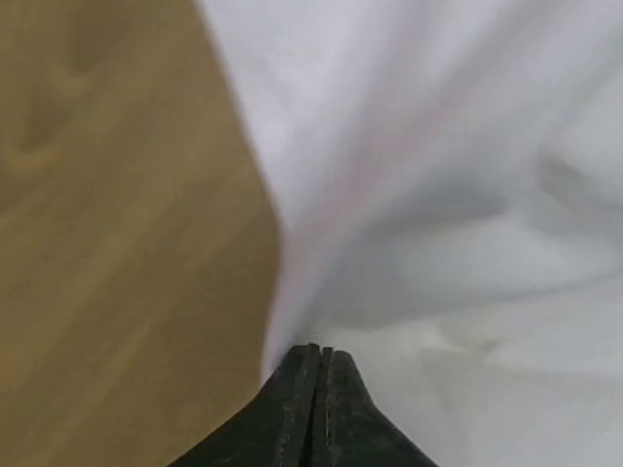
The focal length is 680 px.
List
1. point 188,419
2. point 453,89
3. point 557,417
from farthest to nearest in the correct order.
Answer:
point 188,419 > point 557,417 > point 453,89

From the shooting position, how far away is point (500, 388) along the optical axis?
18.0 centimetres

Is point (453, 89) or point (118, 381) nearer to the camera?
point (453, 89)

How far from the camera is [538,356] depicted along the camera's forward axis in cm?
17.5

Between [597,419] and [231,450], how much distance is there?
0.126 m

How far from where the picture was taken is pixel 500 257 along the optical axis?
16.7cm

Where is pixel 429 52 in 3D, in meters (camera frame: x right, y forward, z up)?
(0.027, 0.156, 0.041)

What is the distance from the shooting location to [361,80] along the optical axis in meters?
0.161

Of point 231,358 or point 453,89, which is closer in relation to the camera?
point 453,89

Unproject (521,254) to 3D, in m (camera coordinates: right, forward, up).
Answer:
(0.052, 0.166, -0.005)

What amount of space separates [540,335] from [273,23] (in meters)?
0.102

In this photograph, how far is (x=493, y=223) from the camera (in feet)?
0.542

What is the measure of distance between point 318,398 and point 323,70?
0.079 m

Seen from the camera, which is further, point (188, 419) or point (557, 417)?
point (188, 419)

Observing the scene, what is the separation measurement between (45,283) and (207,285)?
0.050 meters

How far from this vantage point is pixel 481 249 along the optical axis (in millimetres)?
168

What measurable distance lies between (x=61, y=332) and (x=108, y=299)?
2.1 centimetres

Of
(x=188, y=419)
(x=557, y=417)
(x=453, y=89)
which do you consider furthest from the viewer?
(x=188, y=419)

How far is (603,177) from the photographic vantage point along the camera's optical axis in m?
0.154

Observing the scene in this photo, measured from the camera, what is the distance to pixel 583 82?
150 millimetres

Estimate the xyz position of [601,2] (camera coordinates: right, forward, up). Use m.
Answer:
(0.061, 0.143, 0.049)

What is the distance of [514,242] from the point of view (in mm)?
165

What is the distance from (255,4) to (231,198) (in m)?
0.047
